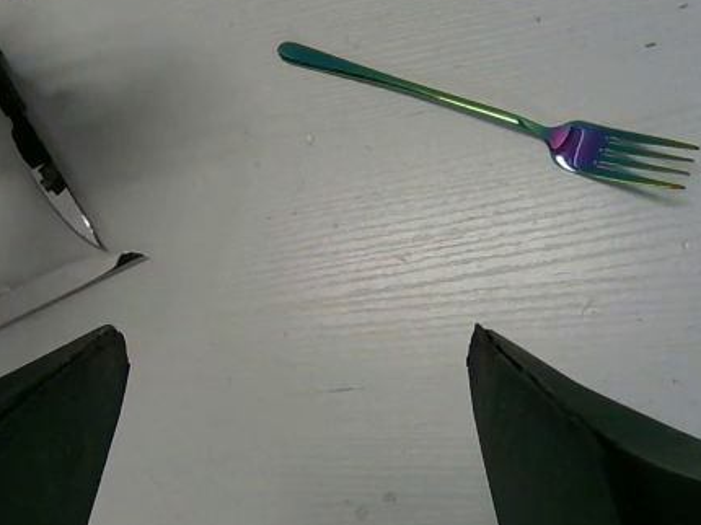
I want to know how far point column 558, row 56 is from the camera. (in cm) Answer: 30.3 centimeters
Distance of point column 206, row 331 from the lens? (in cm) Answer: 33.1 centimeters
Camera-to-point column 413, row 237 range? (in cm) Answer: 30.7 centimeters
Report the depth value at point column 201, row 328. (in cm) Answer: 33.2 centimeters
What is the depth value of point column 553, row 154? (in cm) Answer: 29.4 centimeters
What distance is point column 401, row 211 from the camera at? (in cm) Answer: 31.1 centimeters
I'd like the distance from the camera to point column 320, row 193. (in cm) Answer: 32.6 centimeters
